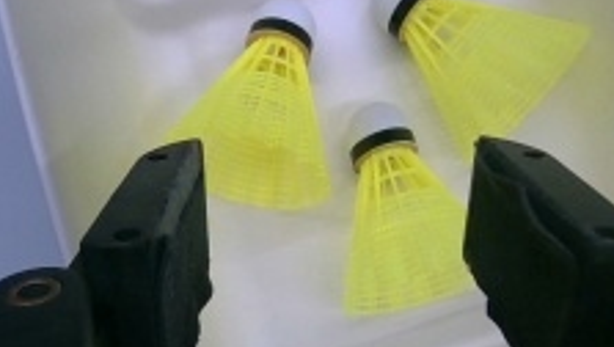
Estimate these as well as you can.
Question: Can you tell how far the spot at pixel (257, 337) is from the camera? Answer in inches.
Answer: 9.6 inches

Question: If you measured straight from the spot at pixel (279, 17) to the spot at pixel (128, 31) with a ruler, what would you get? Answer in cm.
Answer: 6.9 centimetres

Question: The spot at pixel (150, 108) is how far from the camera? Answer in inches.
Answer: 9.9 inches

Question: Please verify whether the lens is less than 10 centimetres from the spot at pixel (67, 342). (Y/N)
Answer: Y

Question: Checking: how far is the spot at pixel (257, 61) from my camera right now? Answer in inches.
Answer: 8.7 inches

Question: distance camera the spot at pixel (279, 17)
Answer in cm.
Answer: 23.4 centimetres

